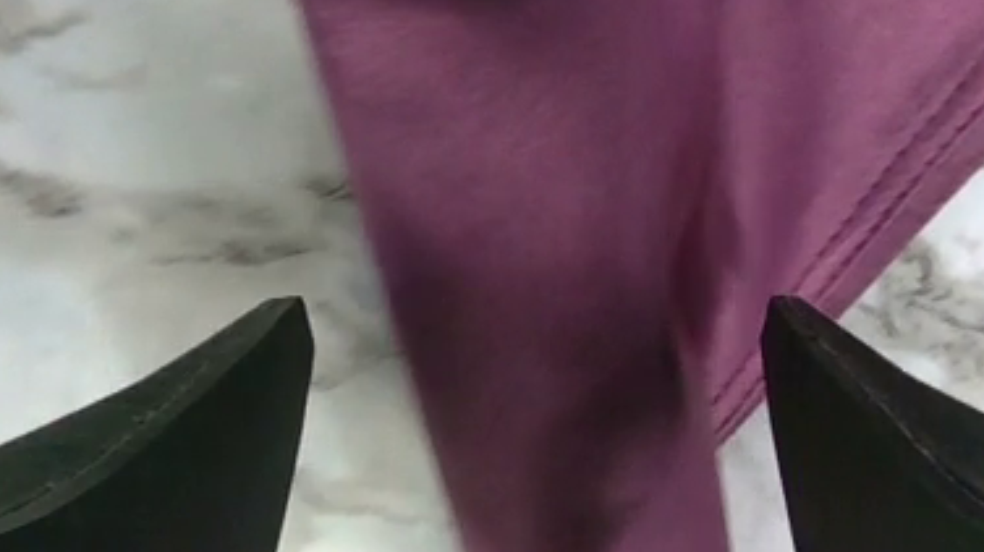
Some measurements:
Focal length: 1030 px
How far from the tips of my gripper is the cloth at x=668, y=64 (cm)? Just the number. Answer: 4.2
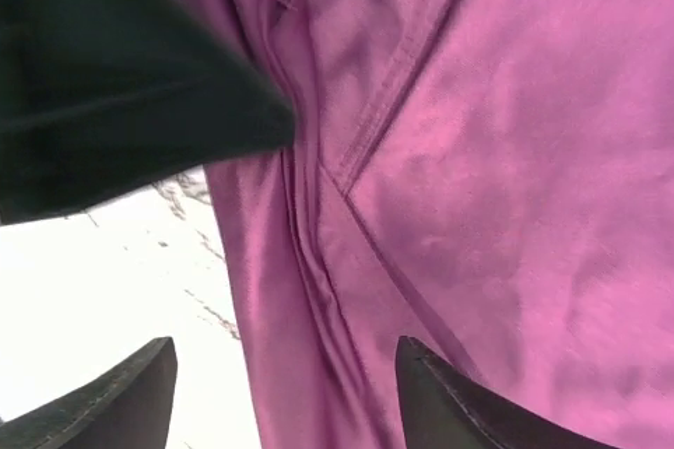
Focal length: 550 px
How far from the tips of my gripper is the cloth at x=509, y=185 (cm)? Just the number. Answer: 8.0
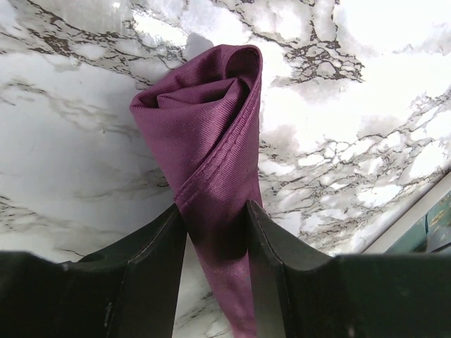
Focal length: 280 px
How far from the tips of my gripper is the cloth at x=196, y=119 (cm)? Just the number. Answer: 5.8
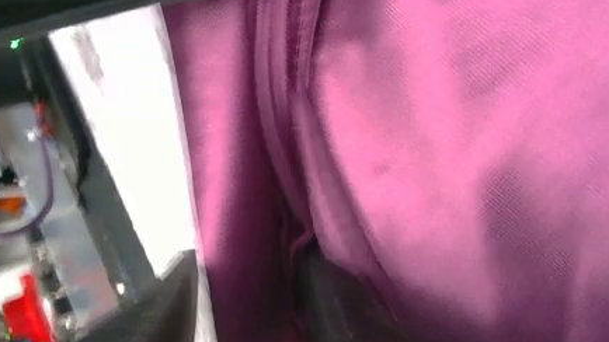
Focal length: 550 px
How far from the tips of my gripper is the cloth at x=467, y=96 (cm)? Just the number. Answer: 7.7
